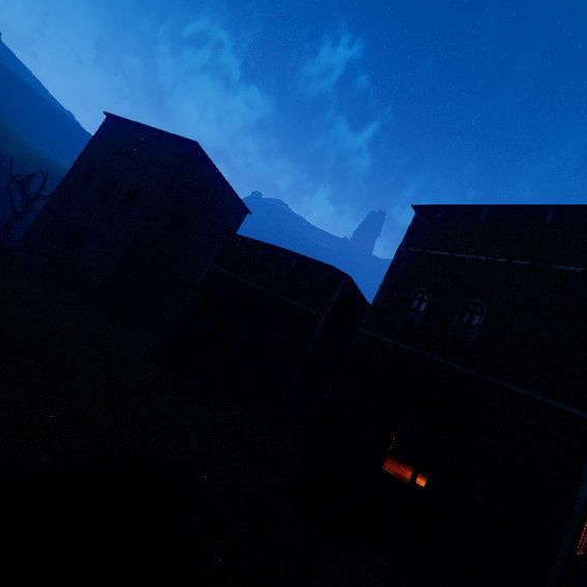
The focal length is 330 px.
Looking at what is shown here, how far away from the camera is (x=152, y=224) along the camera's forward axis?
65.9 ft

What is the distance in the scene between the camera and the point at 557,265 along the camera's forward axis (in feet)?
32.6

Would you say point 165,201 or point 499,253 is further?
point 165,201

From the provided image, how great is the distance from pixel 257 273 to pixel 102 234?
10044 millimetres

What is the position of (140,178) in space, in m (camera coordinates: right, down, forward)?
(-9.33, -7.00, 20.69)

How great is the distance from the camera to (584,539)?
8.95 m

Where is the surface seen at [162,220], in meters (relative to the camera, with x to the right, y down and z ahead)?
(-7.94, -4.42, 20.52)

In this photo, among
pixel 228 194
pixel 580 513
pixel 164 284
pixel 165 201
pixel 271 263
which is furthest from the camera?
pixel 228 194

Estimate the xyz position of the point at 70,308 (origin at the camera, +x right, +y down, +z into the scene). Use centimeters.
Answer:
(-1005, 66, 1550)

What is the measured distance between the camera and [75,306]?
16.1 m

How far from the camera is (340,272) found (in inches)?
600

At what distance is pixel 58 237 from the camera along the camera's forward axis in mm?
21093

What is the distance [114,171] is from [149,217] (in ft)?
15.8

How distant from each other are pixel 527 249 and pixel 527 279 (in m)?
1.15

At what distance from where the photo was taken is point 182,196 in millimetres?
21137

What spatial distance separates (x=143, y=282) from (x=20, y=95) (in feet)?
289

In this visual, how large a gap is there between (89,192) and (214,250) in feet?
28.5

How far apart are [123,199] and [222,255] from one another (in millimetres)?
7303

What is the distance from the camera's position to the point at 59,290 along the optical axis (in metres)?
17.6

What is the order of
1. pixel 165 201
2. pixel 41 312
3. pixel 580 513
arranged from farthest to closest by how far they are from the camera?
pixel 165 201 > pixel 41 312 > pixel 580 513

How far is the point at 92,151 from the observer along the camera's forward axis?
22.6 metres

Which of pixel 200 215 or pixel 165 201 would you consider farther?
pixel 200 215
